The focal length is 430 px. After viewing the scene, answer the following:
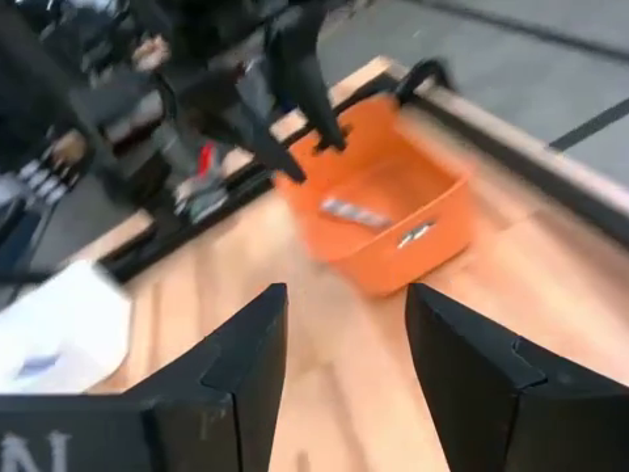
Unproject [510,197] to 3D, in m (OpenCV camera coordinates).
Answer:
(0.177, -0.035, 0.382)

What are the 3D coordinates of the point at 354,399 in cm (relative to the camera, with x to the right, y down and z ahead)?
(3.0, 12.4, 32.4)

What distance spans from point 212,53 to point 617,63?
2.025 m

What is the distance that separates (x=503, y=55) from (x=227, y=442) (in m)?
2.453

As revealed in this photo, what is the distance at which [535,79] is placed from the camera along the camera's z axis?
186.7 cm

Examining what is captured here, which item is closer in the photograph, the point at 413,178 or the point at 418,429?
the point at 418,429

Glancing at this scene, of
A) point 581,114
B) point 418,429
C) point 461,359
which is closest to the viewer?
point 461,359

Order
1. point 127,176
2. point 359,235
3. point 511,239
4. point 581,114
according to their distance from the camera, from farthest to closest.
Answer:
1. point 581,114
2. point 127,176
3. point 359,235
4. point 511,239

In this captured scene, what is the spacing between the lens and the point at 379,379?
325 millimetres

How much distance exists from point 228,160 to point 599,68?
1.737 metres

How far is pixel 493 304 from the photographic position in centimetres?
32.1

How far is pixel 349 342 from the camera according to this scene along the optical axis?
1.189 feet

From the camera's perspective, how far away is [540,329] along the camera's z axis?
29.2 cm

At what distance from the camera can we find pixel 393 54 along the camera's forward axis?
2.736 metres

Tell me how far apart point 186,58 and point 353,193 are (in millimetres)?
296

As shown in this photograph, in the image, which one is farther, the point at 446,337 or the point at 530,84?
the point at 530,84

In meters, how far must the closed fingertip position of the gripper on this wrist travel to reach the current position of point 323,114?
0.170

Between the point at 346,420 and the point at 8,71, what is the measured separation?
479 millimetres

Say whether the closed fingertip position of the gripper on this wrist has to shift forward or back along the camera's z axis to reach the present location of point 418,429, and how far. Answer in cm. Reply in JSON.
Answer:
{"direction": "forward", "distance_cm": 17.8}

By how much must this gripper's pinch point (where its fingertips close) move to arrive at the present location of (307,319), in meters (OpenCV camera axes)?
(-0.017, 0.061, 0.294)

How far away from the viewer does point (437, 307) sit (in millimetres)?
91

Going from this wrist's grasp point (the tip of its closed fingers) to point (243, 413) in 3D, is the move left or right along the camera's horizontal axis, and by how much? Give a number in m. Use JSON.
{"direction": "left", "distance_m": 0.021}

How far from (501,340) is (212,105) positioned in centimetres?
19.0

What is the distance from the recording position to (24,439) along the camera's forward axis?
0.035m

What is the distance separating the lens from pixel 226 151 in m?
0.721

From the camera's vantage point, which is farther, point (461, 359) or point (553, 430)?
point (461, 359)

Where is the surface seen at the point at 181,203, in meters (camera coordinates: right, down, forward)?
(-0.190, -0.046, 0.610)
